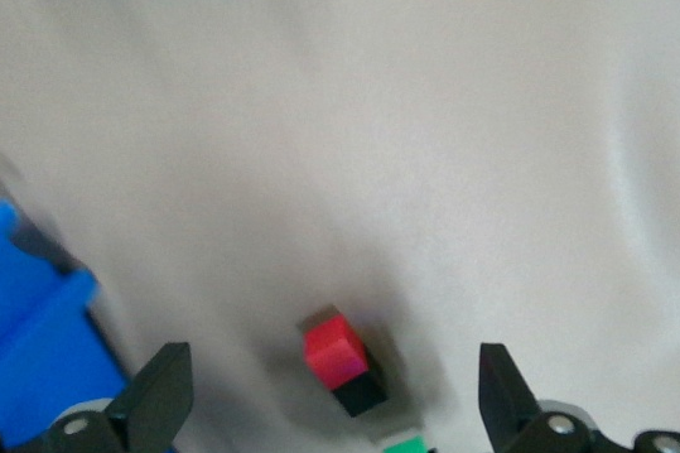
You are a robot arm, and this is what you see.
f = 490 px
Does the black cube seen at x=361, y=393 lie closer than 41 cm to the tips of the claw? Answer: Yes.
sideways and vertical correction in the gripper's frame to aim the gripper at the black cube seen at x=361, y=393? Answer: Right: 0.6 cm / down: 10.2 cm.
